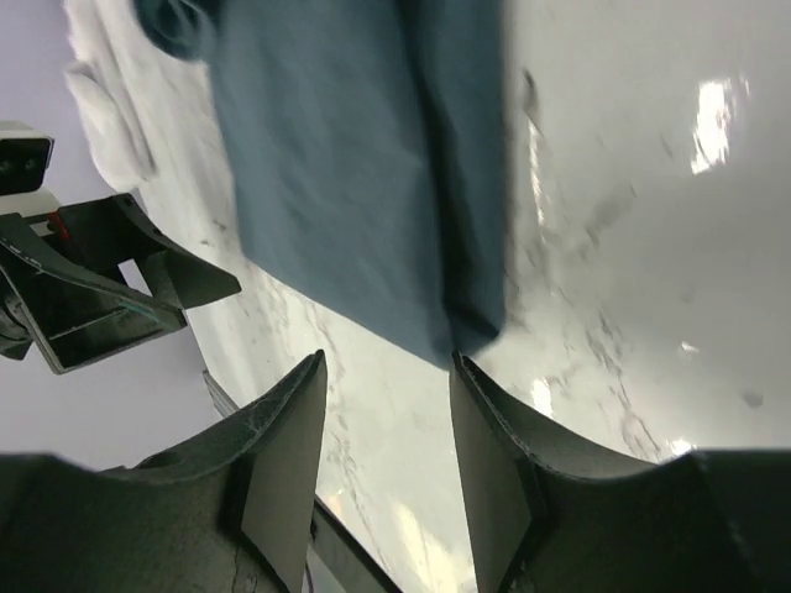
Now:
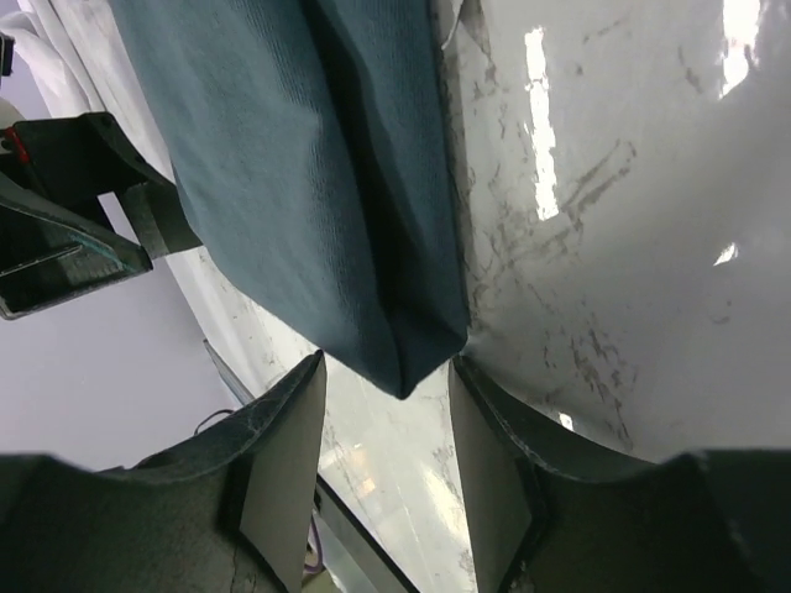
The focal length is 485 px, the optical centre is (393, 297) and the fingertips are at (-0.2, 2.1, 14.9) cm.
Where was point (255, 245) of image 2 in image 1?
[339, 254]
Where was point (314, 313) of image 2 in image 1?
[389, 305]
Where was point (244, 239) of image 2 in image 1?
[329, 250]
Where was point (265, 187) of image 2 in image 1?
[360, 210]
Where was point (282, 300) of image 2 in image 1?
[357, 298]
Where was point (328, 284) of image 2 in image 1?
[410, 280]
